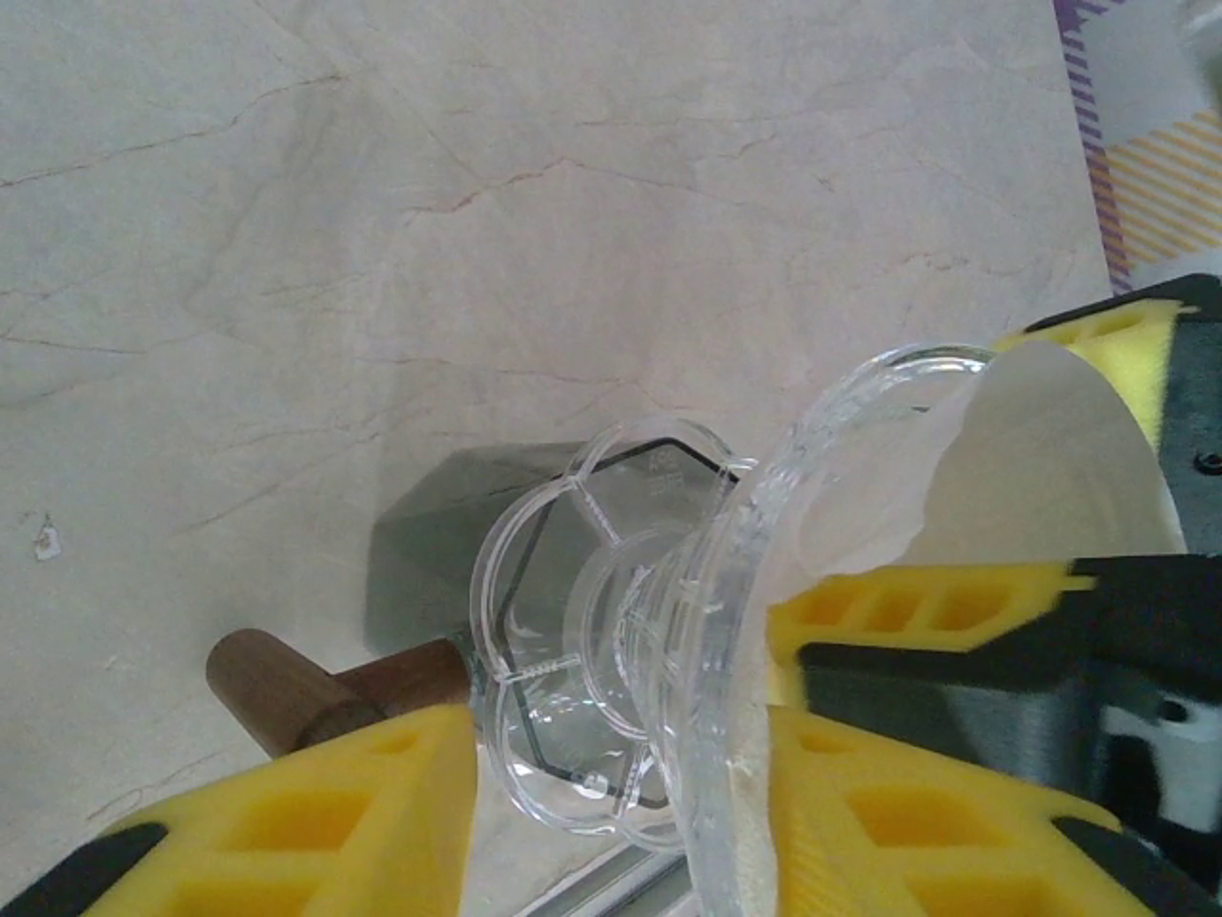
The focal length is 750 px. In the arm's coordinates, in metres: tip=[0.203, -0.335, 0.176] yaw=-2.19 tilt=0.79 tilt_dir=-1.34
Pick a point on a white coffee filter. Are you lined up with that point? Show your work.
White coffee filter: pixel (1041, 478)
Going straight down, the gripper lands at: (410, 670)
Error right in the image ≈ 0.066 m
Error up in the image ≈ 0.033 m
Image right, in the arm's axes = (cos(yaw), sin(yaw)) = (cos(-2.19), sin(-2.19)) = (-0.580, -0.814)
Image up, in the arm's axes = (-sin(yaw), cos(yaw)) = (0.814, -0.580)
Move = error right * image right + error up * image up = 0.066 * (-0.580, -0.814) + 0.033 * (0.814, -0.580) = (-0.011, -0.073) m
Target = tip + move = (0.203, -0.335) + (-0.011, -0.073) = (0.192, -0.408) m
Distance to move = sqrt((-0.011)^2 + (-0.073)^2) = 0.074 m
Lined up (within 0.02 m)? 0.074 >= 0.02, so no
